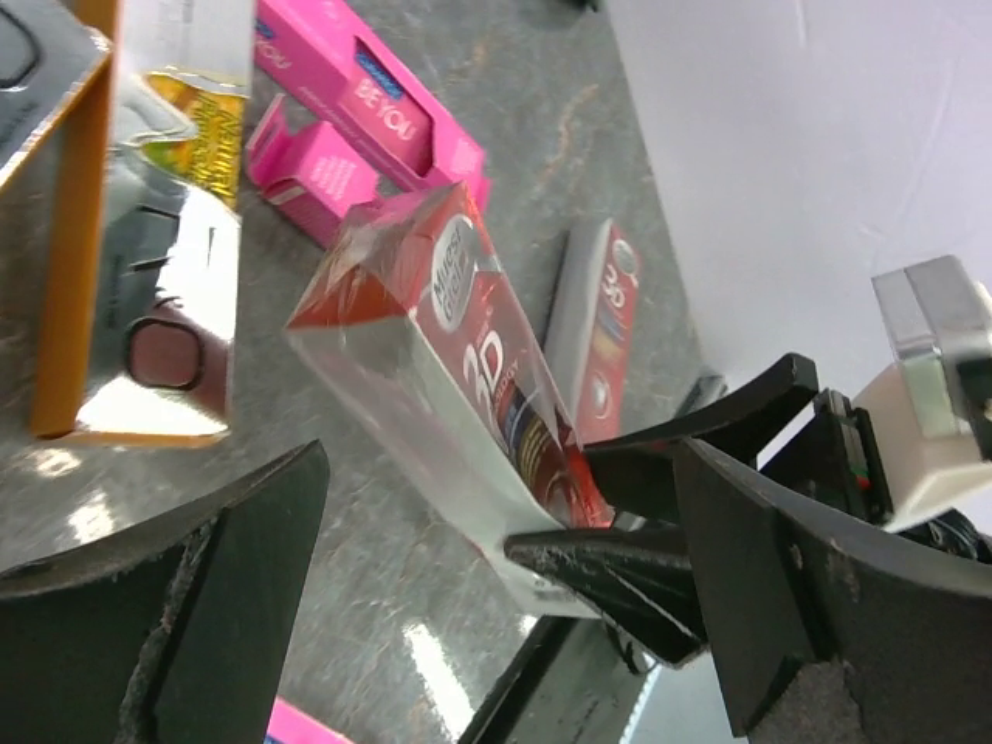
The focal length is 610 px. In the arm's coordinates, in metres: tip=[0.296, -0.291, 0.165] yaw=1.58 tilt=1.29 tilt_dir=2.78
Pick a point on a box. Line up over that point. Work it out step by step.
Box: at (318, 50)
Spot straight below the gripper: (202, 477)
Gap right in the image ≈ 0.013 m
Gap up in the image ≈ 0.191 m
Image right, in the arm's axes = (cos(yaw), sin(yaw)) = (cos(1.58), sin(1.58)) = (-0.009, 1.000)
Image up, in the arm's axes = (-sin(yaw), cos(yaw)) = (-1.000, -0.009)
Move = gap right × image right + gap up × image up = 0.013 × (-0.009, 1.000) + 0.191 × (-1.000, -0.009) = (-0.191, 0.011) m
Target = tip + move = (0.296, -0.291) + (-0.191, 0.011) = (0.105, -0.280) m
Length of the move = √((-0.191)² + 0.011²) = 0.191 m
Lined up before moving (within 0.02 m)? 0.191 ≥ 0.02, so no
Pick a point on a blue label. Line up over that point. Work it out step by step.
Blue label: at (366, 61)
Spot straight below the gripper: (202, 477)
Gap right in the image ≈ 0.043 m
Gap up in the image ≈ 0.207 m
Image right, in the arm's axes = (cos(yaw), sin(yaw)) = (cos(1.58), sin(1.58)) = (-0.009, 1.000)
Image up, in the arm's axes = (-sin(yaw), cos(yaw)) = (-1.000, -0.009)
Move = gap right × image right + gap up × image up = 0.043 × (-0.009, 1.000) + 0.207 × (-1.000, -0.009) = (-0.207, 0.041) m
Target = tip + move = (0.296, -0.291) + (-0.207, 0.041) = (0.089, -0.250) m
Length of the move = √((-0.207)² + 0.041²) = 0.211 m
Lined up before moving (within 0.02 m)? 0.211 ≥ 0.02, so no
